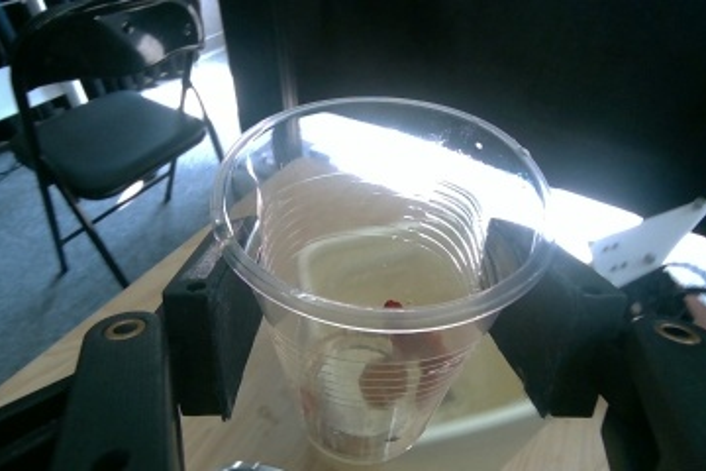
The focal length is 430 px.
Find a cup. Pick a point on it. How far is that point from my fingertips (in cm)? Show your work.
Where the fingertips would meet: pixel (369, 264), depth: about 11.4 cm
Cup: pixel (383, 191), depth: about 13.2 cm
Ahead = object depth - fingertip depth = 13.2 - 11.4 = 1.8 cm
Right of the fingertips: about 0.6 cm
Down from the fingertips: about -2.1 cm
Straight-line distance = sqrt(ahead^2 + right^2 + down^2) = sqrt(1.8^2 + 0.6^2 + (-2.1)^2) = 2.8 cm
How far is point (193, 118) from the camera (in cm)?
110.5
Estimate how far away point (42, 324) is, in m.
1.162
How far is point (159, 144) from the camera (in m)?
1.014
